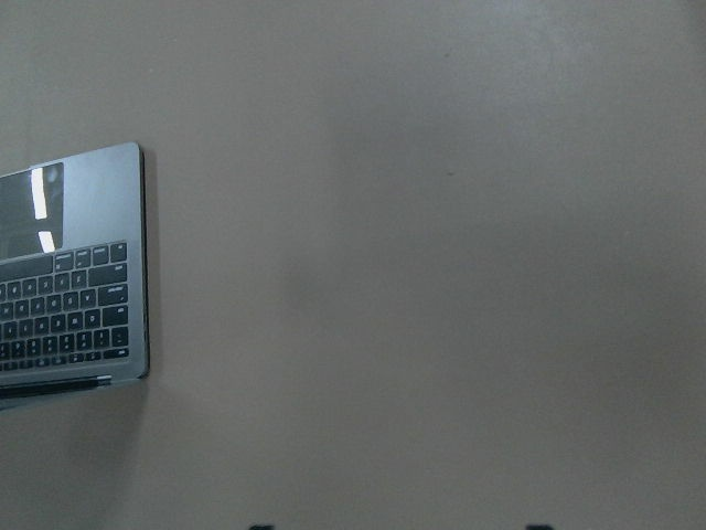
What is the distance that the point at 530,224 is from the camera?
356mm

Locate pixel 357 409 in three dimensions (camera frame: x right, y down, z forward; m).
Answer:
(0.003, 0.107, 0.374)

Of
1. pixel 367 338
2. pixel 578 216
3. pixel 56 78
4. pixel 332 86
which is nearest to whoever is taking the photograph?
pixel 578 216

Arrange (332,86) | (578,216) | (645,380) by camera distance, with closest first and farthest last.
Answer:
1. (645,380)
2. (578,216)
3. (332,86)

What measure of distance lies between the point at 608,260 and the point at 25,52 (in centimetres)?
59.4

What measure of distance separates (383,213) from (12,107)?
42.2 cm

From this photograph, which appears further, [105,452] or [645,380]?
[105,452]

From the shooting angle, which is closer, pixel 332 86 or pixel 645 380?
pixel 645 380

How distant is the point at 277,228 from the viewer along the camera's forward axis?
0.415 m

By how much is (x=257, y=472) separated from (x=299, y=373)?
0.081 metres

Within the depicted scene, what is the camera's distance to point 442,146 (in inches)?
15.08

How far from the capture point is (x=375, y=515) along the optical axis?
35.9 cm

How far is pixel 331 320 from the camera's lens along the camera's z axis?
1.279 feet

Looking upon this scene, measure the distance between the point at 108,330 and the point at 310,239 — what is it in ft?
0.641

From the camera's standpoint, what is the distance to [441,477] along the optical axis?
1.147 ft

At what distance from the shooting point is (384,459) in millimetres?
363

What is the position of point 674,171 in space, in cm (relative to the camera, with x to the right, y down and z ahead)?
(20.9, -6.0, 33.3)

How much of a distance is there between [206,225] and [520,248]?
0.255 m

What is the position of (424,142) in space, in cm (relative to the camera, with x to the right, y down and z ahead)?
(5.3, -9.1, 38.8)

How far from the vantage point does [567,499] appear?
324mm

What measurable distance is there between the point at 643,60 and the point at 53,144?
1.706 feet

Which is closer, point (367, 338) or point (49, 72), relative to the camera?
point (367, 338)

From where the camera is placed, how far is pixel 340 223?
0.399 meters
